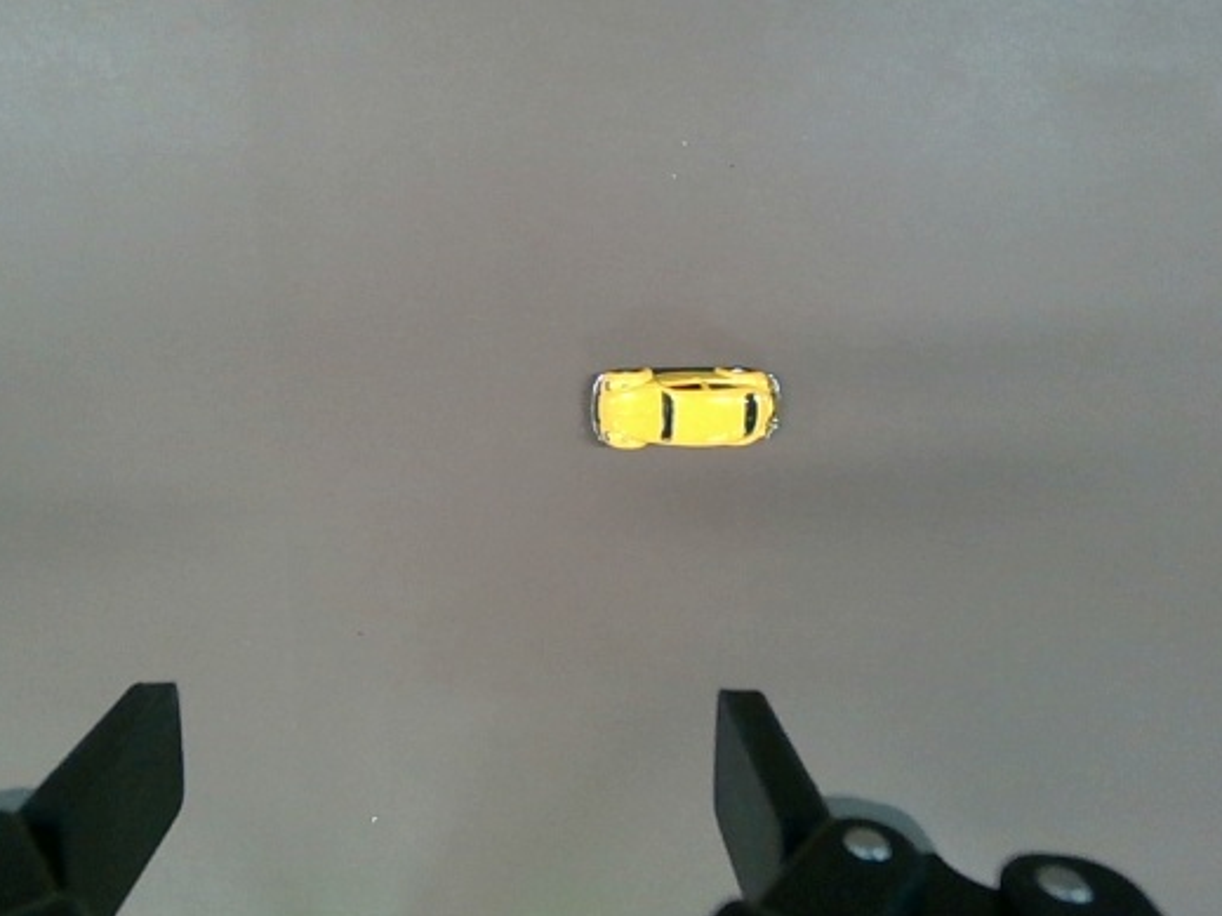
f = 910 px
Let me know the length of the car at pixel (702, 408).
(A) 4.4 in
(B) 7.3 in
(A) 4.4 in
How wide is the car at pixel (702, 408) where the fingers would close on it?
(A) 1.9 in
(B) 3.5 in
(A) 1.9 in
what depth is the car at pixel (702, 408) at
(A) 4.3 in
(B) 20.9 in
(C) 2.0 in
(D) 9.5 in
(B) 20.9 in
